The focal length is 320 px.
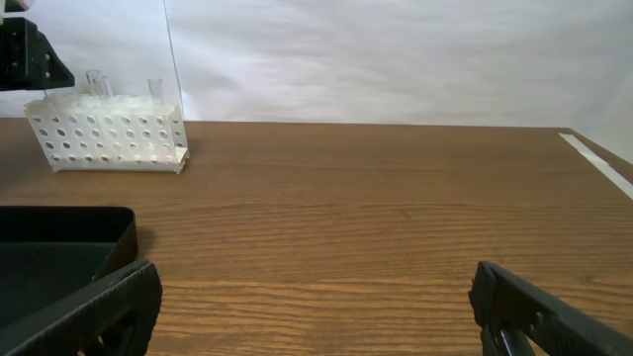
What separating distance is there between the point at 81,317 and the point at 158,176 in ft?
1.370

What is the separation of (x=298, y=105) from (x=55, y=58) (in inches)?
14.13

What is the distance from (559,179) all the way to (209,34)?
59.8 centimetres

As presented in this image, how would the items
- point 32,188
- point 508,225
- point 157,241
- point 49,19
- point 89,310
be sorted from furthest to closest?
point 49,19 > point 32,188 > point 508,225 > point 157,241 > point 89,310

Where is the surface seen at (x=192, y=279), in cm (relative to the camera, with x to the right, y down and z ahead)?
(-11.5, 9.2, 30.3)

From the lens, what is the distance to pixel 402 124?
636 millimetres

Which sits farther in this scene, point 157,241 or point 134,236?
point 157,241

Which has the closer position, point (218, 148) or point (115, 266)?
point (115, 266)

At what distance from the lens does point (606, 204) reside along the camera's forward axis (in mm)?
433

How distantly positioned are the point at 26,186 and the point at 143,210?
0.177m

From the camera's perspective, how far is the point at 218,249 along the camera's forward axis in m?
0.336

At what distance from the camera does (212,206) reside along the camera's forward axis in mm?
398

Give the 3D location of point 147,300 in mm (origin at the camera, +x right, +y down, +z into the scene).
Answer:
(-48, 34, 92)

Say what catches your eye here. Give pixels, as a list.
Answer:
- clear test tubes (97, 83)

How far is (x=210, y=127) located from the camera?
59.4 centimetres

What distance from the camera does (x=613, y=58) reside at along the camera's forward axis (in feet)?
1.877

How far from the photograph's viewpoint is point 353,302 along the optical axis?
28.8 centimetres

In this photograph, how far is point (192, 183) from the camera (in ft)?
1.438
